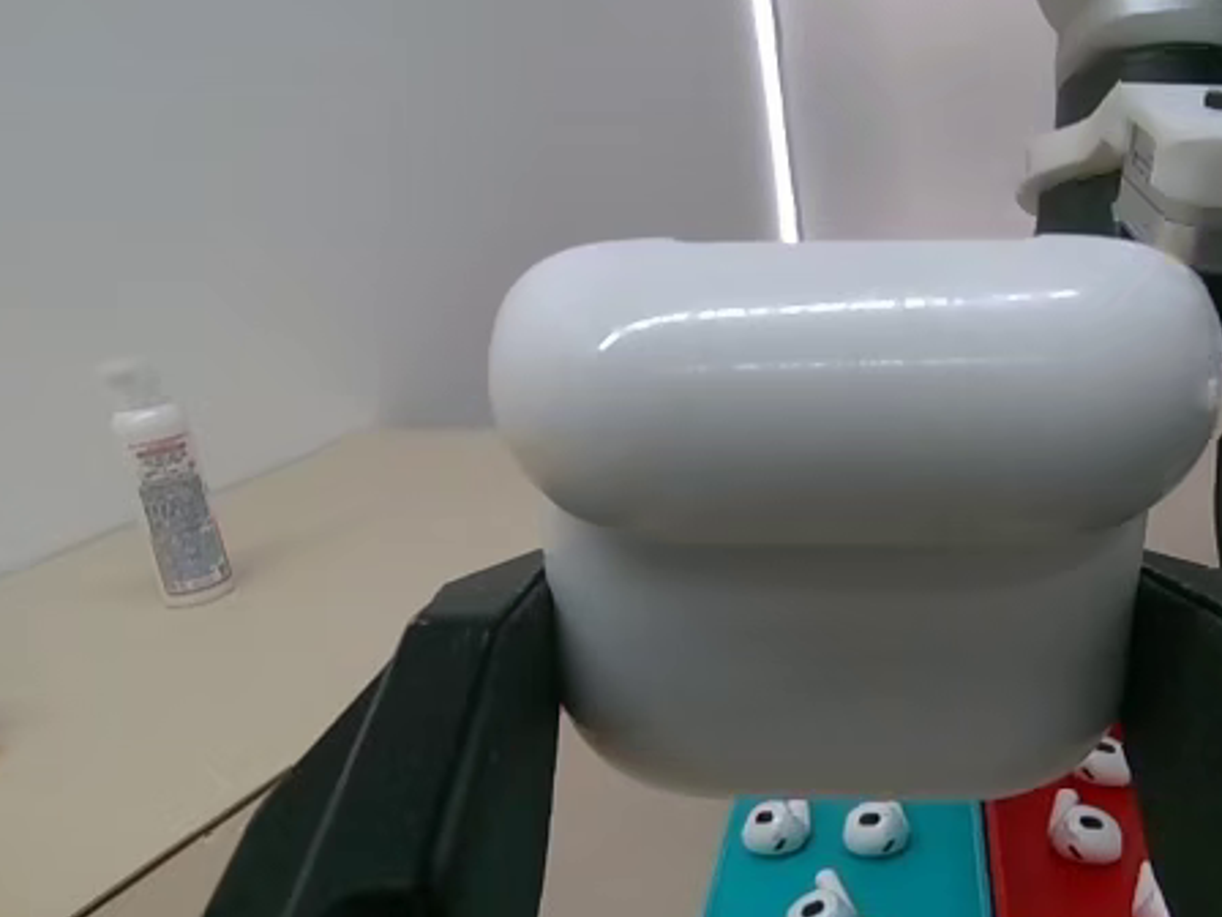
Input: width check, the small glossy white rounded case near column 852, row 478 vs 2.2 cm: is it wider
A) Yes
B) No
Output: A
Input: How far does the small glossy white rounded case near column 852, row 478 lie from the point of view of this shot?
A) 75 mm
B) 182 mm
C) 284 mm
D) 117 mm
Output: A
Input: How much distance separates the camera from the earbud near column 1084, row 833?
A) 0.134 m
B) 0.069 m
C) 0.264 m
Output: C
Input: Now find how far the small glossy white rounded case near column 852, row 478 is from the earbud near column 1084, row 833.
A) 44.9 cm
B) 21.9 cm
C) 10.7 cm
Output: B
